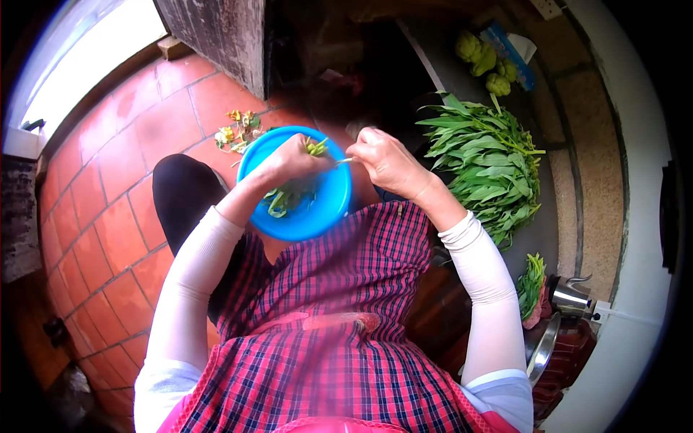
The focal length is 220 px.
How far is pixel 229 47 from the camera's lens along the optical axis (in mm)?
416

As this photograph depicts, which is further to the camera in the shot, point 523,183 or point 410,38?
point 410,38

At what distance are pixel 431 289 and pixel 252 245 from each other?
36.24 inches

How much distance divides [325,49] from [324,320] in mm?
750

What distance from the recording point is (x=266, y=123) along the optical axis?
0.71 meters

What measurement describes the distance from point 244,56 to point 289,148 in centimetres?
39.6

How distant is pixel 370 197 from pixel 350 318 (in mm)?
459

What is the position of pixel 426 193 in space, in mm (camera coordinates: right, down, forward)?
(116, -30, 273)

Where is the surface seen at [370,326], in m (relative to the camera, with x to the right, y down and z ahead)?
(0.047, 0.161, 0.296)

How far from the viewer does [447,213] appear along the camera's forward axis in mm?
270

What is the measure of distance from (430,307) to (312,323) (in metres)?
0.83

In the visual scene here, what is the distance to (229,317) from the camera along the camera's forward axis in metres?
0.32

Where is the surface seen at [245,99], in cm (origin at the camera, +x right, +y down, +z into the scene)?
(-33.8, -42.8, 68.1)

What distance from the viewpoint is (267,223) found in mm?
543

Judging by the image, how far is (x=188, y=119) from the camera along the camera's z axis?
0.60m

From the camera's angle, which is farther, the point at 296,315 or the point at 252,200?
the point at 296,315

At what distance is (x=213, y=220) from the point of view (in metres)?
0.26

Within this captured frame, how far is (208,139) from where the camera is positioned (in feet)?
2.14

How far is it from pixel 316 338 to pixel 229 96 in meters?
0.82

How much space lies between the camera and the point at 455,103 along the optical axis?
31.8 centimetres
